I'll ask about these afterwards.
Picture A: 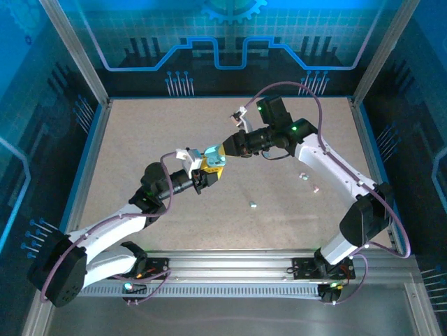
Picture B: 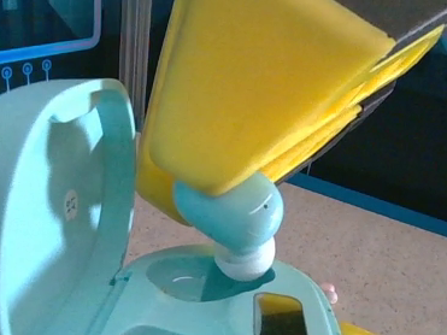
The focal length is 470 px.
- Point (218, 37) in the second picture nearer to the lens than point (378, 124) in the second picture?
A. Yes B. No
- A. Yes
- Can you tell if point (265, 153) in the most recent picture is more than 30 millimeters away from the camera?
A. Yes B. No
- A. Yes
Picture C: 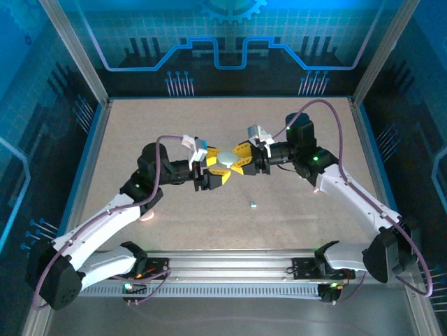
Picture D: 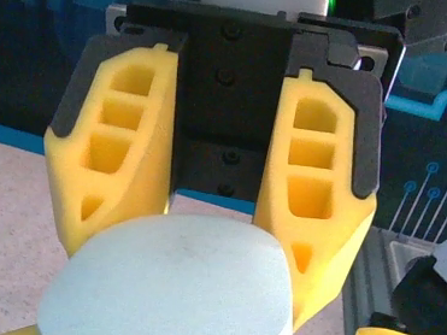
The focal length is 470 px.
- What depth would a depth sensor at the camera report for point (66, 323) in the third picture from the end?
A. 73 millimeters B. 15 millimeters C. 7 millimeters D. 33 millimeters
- A. 73 millimeters
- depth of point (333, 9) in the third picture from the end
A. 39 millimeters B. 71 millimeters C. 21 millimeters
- B. 71 millimeters
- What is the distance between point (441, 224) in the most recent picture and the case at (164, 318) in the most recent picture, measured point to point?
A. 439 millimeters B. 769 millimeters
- B. 769 millimeters
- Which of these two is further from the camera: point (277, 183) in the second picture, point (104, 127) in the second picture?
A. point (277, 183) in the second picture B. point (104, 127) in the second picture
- A. point (277, 183) in the second picture
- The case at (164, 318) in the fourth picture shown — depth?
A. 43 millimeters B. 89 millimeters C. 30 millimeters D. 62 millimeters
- D. 62 millimeters
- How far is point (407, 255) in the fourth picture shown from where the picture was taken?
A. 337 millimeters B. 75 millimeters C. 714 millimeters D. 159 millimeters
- C. 714 millimeters
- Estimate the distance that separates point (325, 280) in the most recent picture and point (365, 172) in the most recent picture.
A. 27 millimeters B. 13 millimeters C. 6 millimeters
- A. 27 millimeters
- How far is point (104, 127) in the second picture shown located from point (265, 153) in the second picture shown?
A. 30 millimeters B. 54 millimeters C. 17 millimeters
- A. 30 millimeters
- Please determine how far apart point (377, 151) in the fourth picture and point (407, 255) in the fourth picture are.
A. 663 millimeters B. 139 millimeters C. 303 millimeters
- A. 663 millimeters
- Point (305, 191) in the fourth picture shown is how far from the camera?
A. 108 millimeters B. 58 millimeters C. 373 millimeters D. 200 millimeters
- A. 108 millimeters
